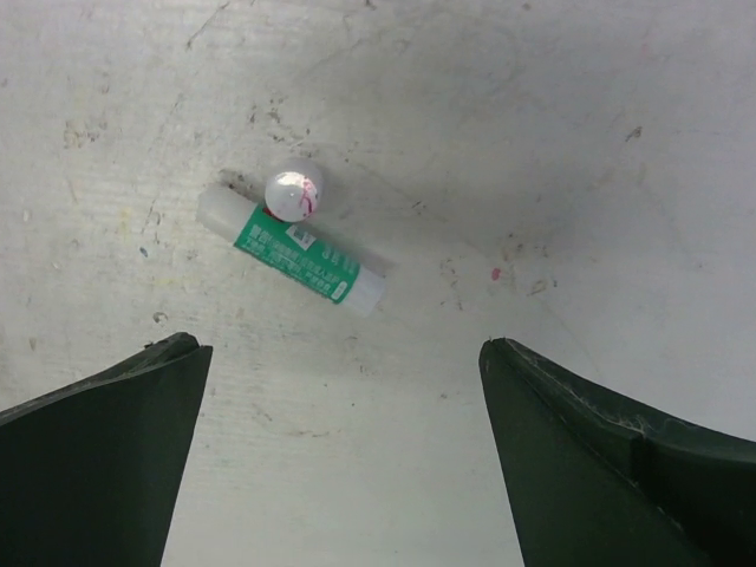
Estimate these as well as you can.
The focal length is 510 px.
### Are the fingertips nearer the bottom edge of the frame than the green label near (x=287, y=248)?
yes

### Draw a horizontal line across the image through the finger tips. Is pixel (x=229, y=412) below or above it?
below

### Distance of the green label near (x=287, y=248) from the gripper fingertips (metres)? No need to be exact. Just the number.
0.06

